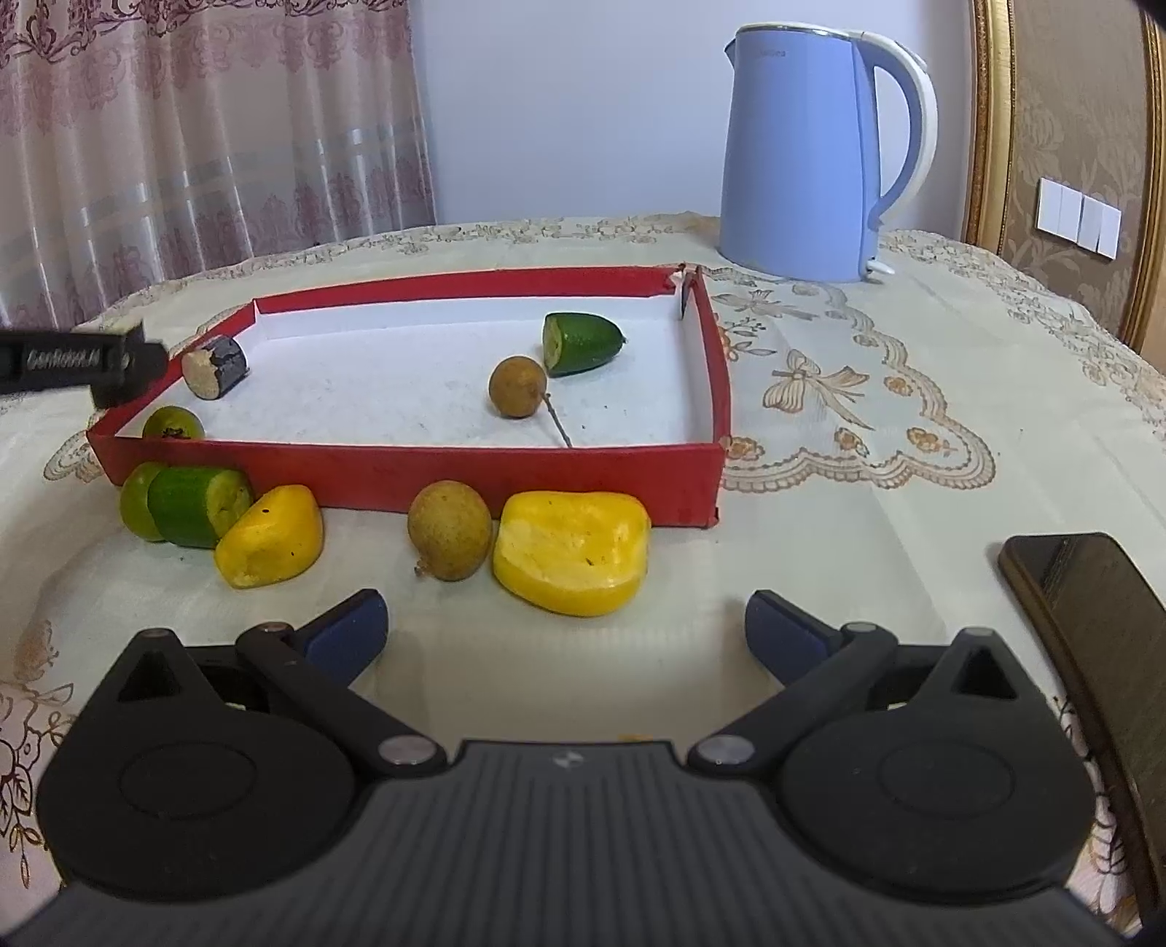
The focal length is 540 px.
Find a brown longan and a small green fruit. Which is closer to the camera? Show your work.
Brown longan: pixel (516, 387), depth: about 23.5 cm
Small green fruit: pixel (173, 423), depth: about 20.9 cm
Comparison: 20.9 < 23.5
Answer: small green fruit
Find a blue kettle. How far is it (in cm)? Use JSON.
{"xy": [802, 154], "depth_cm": 35.8}
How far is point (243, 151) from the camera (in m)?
0.802
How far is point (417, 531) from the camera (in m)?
0.163
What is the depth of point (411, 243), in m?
0.543
